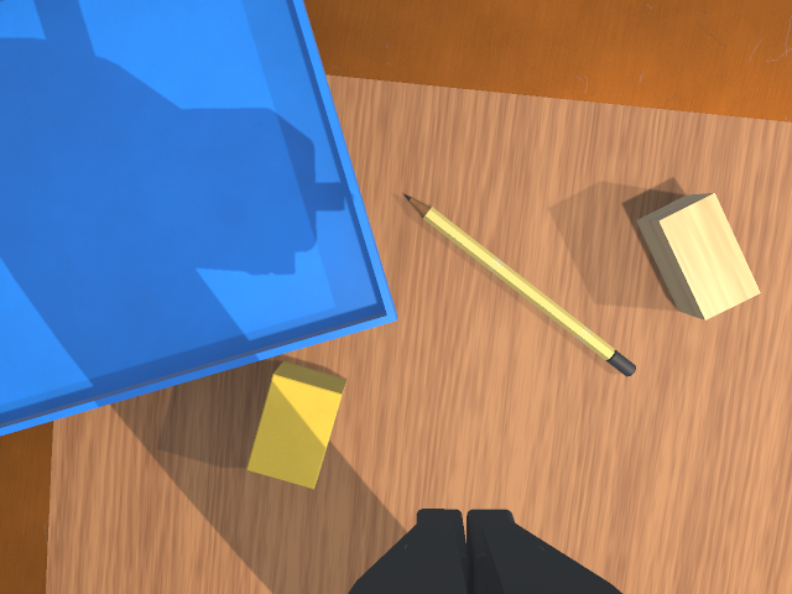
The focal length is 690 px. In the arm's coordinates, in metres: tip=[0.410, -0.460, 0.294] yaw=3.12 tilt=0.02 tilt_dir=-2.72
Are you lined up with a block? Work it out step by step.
Block: at (296, 425)
Where the gripper would land: (427, 355)
Offset right in the image: about -0.062 m
Offset up in the image: about -0.027 m
Image right, in the arm's axes = (cos(yaw), sin(yaw)) = (cos(3.12), sin(3.12)) = (-1.000, 0.022)
Image up, in the arm's axes = (-sin(yaw), cos(yaw)) = (-0.022, -1.000)
Move = offset right * image right + offset up * image up = -0.062 * (-1.000, 0.022) + (-0.027) * (-0.022, -1.000) = (0.063, 0.026) m
Target = tip + move = (0.410, -0.460) + (0.063, 0.026) = (0.473, -0.434) m
Length of the move = sqrt(0.063^2 + 0.026^2) = 0.068 m
Lined up (within 0.02 m)? 0.068 >= 0.02, so no
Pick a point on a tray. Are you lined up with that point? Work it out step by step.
Tray: at (168, 199)
Where the gripper would land: (427, 355)
Offset right in the image: about -0.129 m
Offset up in the image: about 0.079 m
Image right, in the arm's axes = (cos(yaw), sin(yaw)) = (cos(3.12), sin(3.12)) = (-1.000, 0.022)
Image up, in the arm's axes = (-sin(yaw), cos(yaw)) = (-0.022, -1.000)
Move = offset right * image right + offset up * image up = -0.129 * (-1.000, 0.022) + 0.079 * (-0.022, -1.000) = (0.127, -0.082) m
Target = tip + move = (0.410, -0.460) + (0.127, -0.082) = (0.537, -0.542) m
Length of the move = sqrt(0.127^2 + (-0.082)^2) = 0.151 m
Lined up (within 0.02 m)? 0.151 >= 0.02, so no
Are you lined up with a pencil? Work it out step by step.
Pencil: at (524, 287)
Where the gripper would land: (427, 355)
Offset right in the image: about 0.047 m
Offset up in the image: about 0.036 m
Image right, in the arm's axes = (cos(yaw), sin(yaw)) = (cos(3.12), sin(3.12)) = (-1.000, 0.022)
Image up, in the arm's axes = (-sin(yaw), cos(yaw)) = (-0.022, -1.000)
Move = offset right * image right + offset up * image up = 0.047 * (-1.000, 0.022) + 0.036 * (-0.022, -1.000) = (-0.048, -0.035) m
Target = tip + move = (0.410, -0.460) + (-0.048, -0.035) = (0.362, -0.495) m
Length of the move = sqrt((-0.048)^2 + (-0.035)^2) = 0.059 m
Lined up (within 0.02 m)? 0.059 >= 0.02, so no
